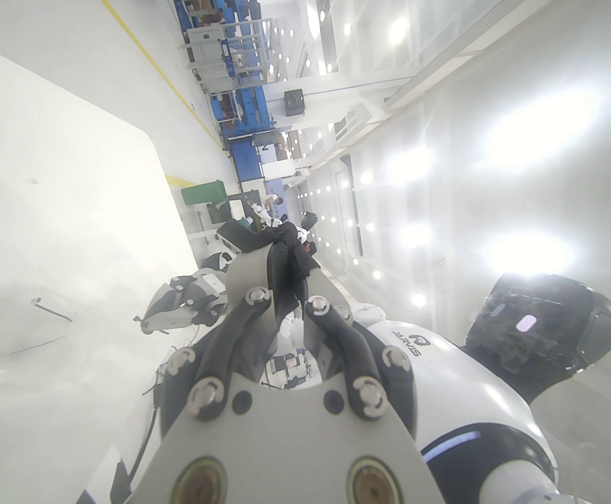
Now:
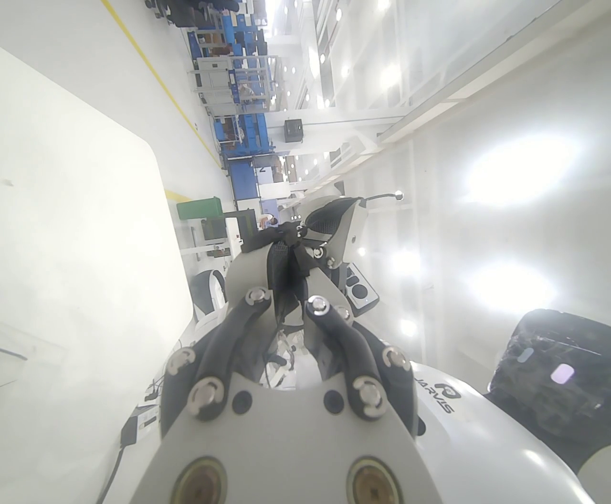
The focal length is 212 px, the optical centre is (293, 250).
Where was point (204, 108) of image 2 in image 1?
[199, 85]
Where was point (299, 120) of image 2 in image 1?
[299, 90]
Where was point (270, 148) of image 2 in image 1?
[271, 124]
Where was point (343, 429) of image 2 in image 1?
on the gripper
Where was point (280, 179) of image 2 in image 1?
[284, 157]
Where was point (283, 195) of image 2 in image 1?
[288, 174]
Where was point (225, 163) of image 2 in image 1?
[226, 144]
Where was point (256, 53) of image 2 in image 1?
[249, 18]
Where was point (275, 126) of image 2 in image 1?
[275, 99]
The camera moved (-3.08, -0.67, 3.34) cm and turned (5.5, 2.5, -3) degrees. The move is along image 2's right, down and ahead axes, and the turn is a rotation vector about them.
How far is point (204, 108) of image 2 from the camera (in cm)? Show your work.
Same point in image 1: (199, 85)
Lens distortion: small
Without the rotation = (199, 85) rotated by (-5.5, -2.5, 3) degrees = (202, 108)
Disparity in x = 202 - 204 = -2 px, too small to triangulate
Estimated depth ≈ 463.3 cm
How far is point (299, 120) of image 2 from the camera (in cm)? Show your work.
Same point in image 1: (299, 90)
Lens distortion: small
Without the rotation = (299, 90) rotated by (-5.5, -2.5, 3) degrees = (297, 120)
Disparity in x = 297 - 299 = -2 px, too small to triangulate
Estimated depth ≈ 504.0 cm
